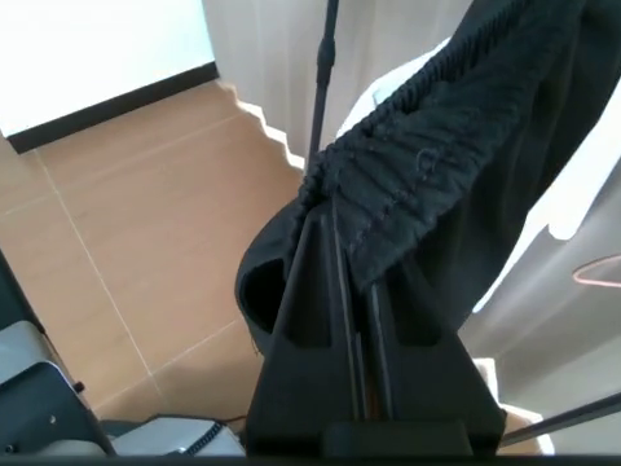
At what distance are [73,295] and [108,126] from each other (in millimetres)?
781

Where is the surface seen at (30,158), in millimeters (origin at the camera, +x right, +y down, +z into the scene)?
(-1071, -285, 1596)

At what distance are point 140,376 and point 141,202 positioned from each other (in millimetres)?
642

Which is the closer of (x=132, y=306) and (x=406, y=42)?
(x=406, y=42)

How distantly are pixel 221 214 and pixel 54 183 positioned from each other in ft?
2.06

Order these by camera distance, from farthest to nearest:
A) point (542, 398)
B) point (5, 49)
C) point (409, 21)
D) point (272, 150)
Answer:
point (272, 150), point (5, 49), point (542, 398), point (409, 21)

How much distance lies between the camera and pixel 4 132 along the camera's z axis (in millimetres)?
1534

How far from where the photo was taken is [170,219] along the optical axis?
152.2 centimetres

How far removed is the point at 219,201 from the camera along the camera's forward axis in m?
1.59

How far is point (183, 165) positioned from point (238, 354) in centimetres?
81.3

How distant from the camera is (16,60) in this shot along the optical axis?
139.6 cm

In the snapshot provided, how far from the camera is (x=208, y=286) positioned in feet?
4.55

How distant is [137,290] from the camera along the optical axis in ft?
4.44

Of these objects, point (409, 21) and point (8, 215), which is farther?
point (8, 215)

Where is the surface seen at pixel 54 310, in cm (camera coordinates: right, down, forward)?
(-78.7, 23.7, 128.7)

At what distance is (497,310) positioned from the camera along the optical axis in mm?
975

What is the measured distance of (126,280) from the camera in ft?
4.49

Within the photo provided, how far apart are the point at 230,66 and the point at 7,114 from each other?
848 millimetres

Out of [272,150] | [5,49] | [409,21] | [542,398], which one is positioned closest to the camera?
[409,21]

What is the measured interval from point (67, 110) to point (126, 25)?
0.40m

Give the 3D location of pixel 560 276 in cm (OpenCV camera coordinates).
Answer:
(50.3, 8.7, 82.9)

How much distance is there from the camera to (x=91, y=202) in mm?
1523

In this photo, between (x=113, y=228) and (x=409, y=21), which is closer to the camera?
(x=409, y=21)
